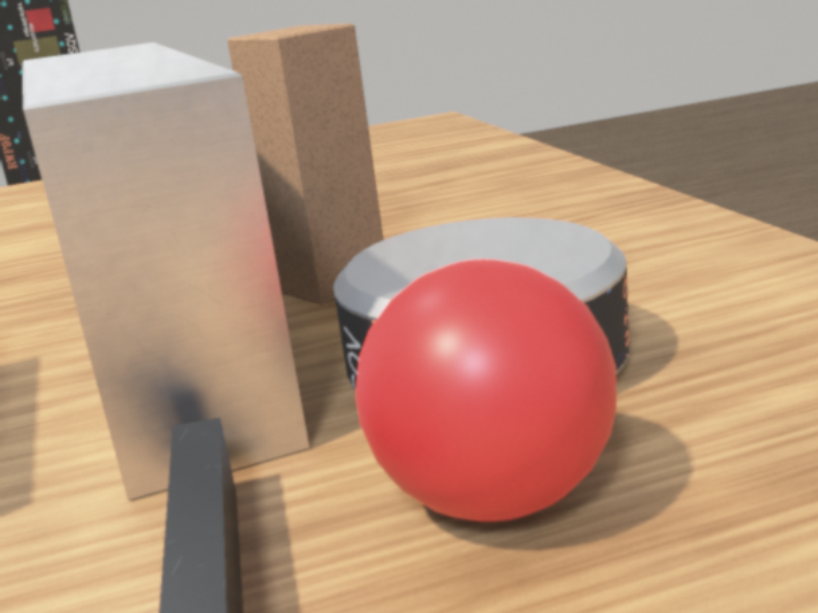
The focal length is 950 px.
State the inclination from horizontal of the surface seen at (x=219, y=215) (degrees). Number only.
90
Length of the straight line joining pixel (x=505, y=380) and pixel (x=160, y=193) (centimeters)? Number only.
9.3
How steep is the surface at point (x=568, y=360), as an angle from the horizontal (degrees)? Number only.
63
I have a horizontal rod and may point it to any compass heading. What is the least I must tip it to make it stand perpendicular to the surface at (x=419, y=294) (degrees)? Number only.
66
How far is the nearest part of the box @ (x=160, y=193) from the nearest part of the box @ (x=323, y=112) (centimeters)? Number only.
2.2
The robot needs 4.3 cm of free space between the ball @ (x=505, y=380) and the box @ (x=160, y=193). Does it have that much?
no
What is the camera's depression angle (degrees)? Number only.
20
